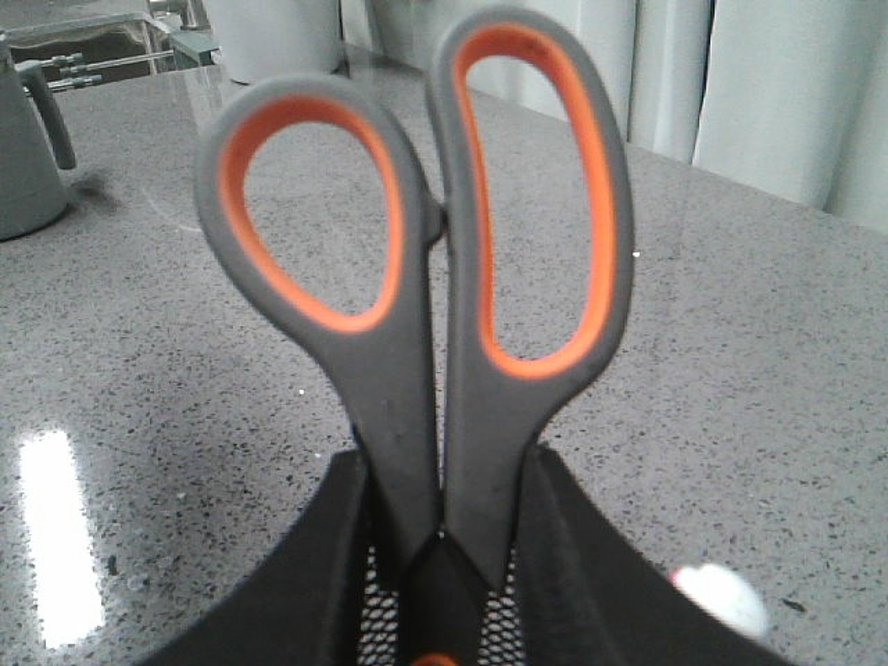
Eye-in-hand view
<question>Are the gripper fingertips closer than 1 cm to the scissors handle @ (504, 396)?</question>
<answer>no</answer>
